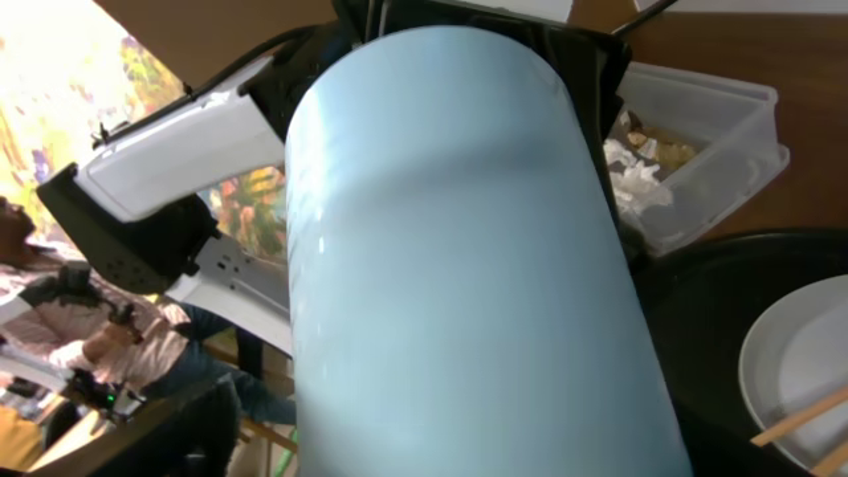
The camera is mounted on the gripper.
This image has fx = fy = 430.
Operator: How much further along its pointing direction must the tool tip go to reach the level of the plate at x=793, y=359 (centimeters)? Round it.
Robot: About 22 cm
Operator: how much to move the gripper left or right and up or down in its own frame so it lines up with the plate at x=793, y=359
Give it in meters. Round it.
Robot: Right 0.32 m and down 0.17 m
